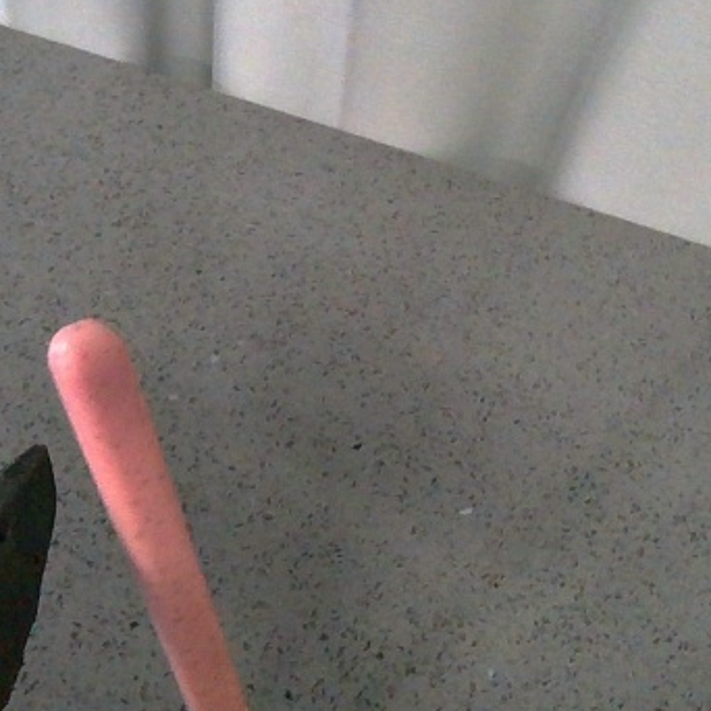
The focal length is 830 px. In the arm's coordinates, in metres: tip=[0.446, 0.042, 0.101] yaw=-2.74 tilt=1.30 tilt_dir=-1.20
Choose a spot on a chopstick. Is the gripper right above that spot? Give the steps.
Chopstick: pixel (148, 547)
Spot straight below the gripper: below the picture
Error right in the picture ≈ -0.026 m
Error up in the picture ≈ -0.011 m (measured parallel to the ground, though from here the point appears above the landing spot)
Picture right, in the arm's axes = (cos(yaw), sin(yaw)) = (cos(-2.74), sin(-2.74)) = (-0.920, -0.391)
Picture up, in the arm's axes = (-sin(yaw), cos(yaw)) = (0.391, -0.920)
Move = error right × picture right + error up × picture up = -0.026 × (-0.920, -0.391) + (-0.011) × (0.391, -0.920) = (0.020, 0.020) m
Target = tip + move = (0.446, 0.042) + (0.020, 0.020) = (0.466, 0.062) m
Distance to move = √(0.020² + 0.020²) = 0.028 m
Lined up (within 0.02 m)? 0.028 ≥ 0.02, so no
